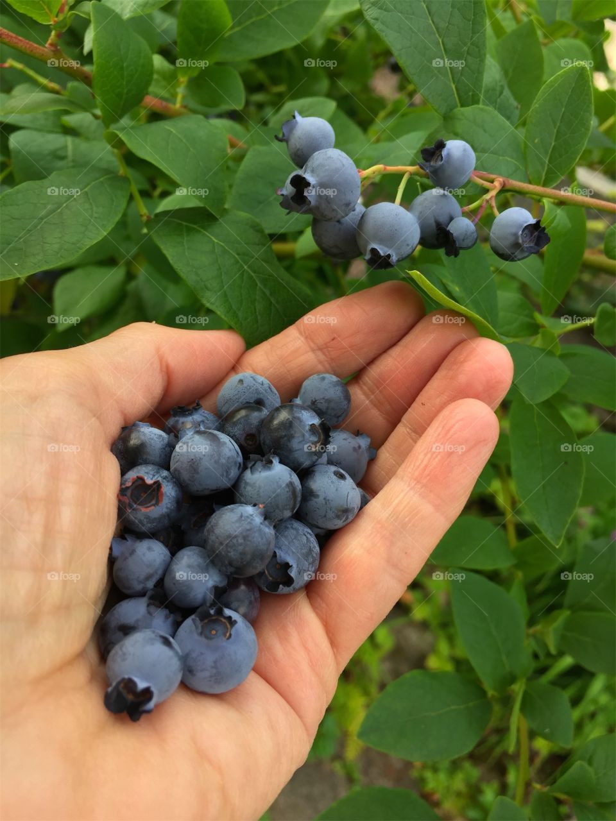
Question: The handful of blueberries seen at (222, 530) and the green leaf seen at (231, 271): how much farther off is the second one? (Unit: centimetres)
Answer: 2.8cm

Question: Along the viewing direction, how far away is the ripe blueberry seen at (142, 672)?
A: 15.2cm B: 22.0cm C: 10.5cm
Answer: A: 15.2cm

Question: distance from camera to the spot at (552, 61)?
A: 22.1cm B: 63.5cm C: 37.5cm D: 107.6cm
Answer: A: 22.1cm

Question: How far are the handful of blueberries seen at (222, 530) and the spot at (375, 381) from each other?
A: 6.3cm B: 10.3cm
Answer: A: 6.3cm

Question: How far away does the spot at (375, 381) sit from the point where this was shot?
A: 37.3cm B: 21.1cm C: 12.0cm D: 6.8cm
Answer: B: 21.1cm

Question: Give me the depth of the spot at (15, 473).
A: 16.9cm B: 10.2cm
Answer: A: 16.9cm

